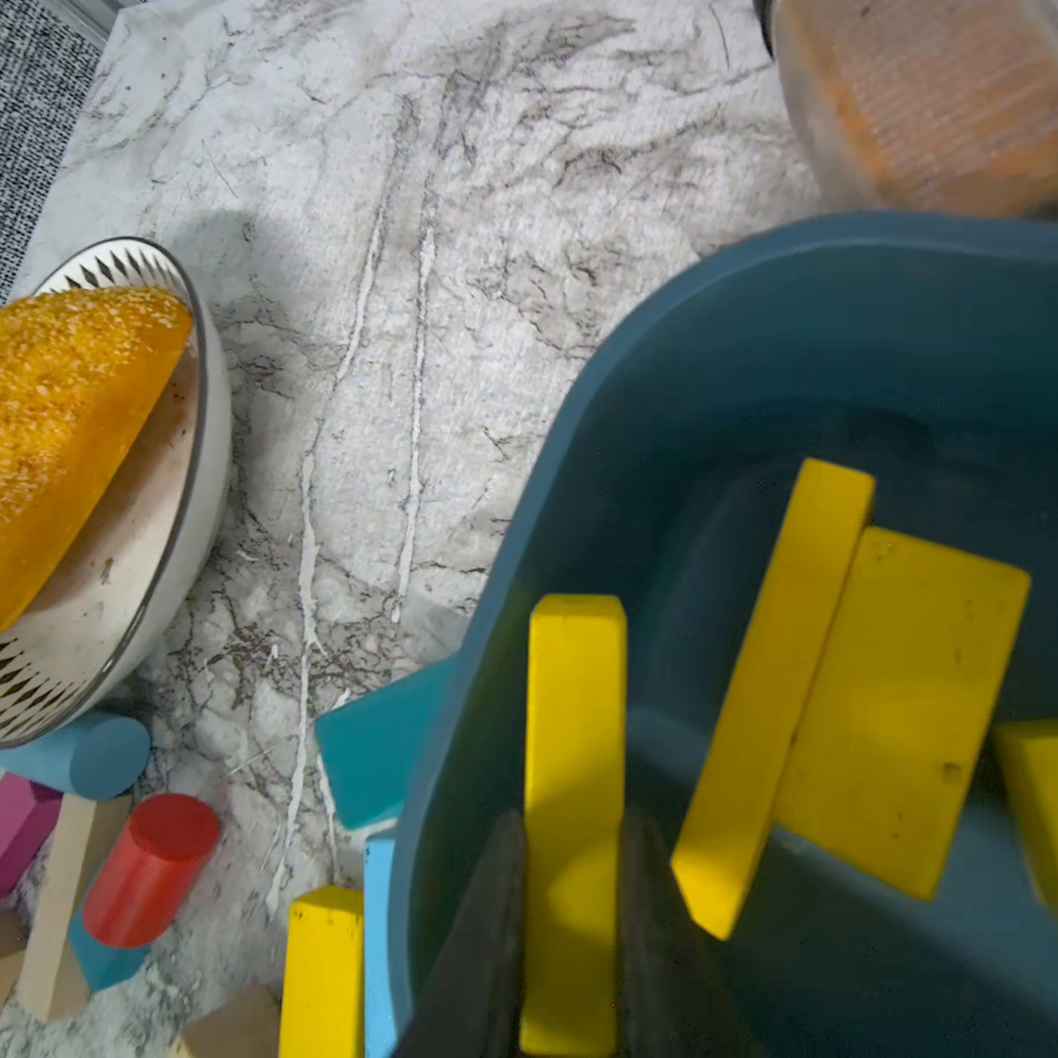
Scanning the image like a line of Arabic text, which would you come to first, the long yellow bar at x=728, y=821 or the red block at x=169, y=839?

The long yellow bar

With the photo rotated by one half turn, is the red block at x=169, y=839 to the right or left of the long yellow bar?

Right

